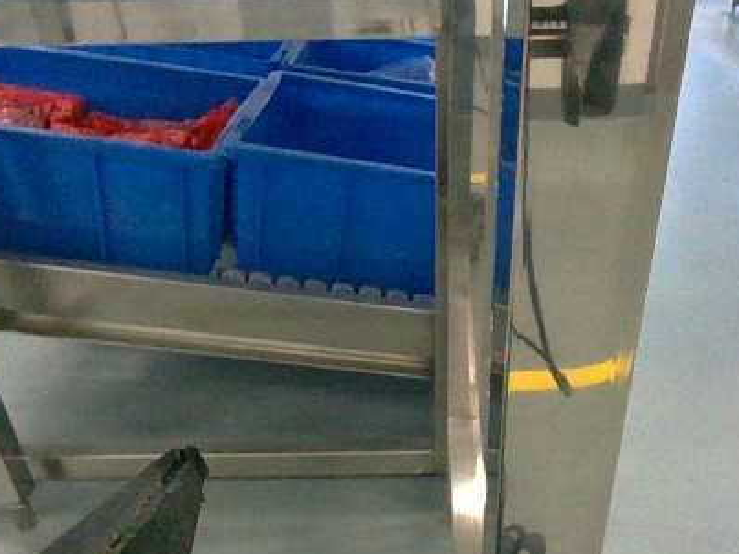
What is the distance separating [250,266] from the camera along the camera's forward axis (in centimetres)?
97.2

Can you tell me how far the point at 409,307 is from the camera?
93.5 centimetres

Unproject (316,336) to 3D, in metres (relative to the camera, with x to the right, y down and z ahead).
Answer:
(-0.068, 0.079, 0.961)

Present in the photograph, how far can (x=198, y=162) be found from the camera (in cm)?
88.5

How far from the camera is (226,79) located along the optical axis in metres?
1.160

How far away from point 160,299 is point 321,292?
20.3 cm

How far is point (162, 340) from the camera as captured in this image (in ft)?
3.195

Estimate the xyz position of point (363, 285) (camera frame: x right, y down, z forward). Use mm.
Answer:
(-6, 12, 980)

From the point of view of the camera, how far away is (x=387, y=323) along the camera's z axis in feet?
3.093

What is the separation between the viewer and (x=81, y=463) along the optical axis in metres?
1.005

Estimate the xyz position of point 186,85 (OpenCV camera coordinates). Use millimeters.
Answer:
(-282, -296, 1170)

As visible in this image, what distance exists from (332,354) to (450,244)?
0.289 metres

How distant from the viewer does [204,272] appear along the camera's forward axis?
38.25 inches

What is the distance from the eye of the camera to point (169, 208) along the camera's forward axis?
3.030 feet
